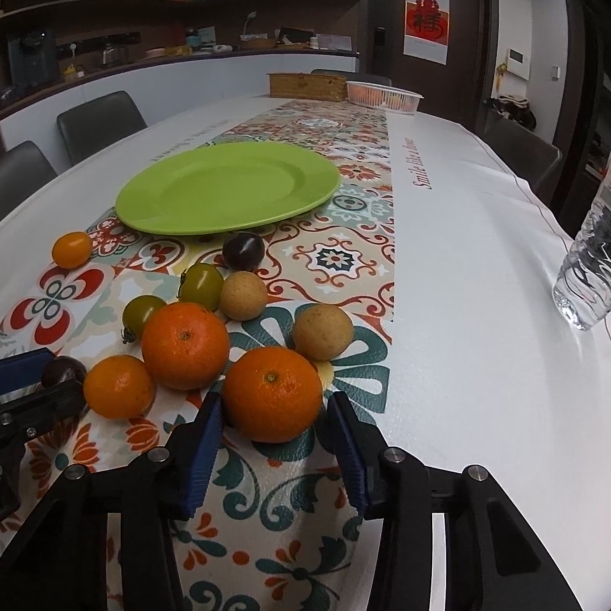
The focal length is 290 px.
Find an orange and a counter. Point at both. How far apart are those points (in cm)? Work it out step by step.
Orange: at (272, 394), depth ≈ 10.3 cm
Counter: at (486, 287), depth ≈ 18.5 cm
Gap in the image plane ≈ 17.2 cm
Depth gap = 18.5 − 10.3 = 8.2 cm
Total distance = √(gap in the image plane² + depth gap²) = √(17.2² + 8.2²) = 19.1 cm
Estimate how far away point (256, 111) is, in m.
0.611
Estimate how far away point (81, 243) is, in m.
0.198
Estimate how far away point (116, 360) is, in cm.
12.0
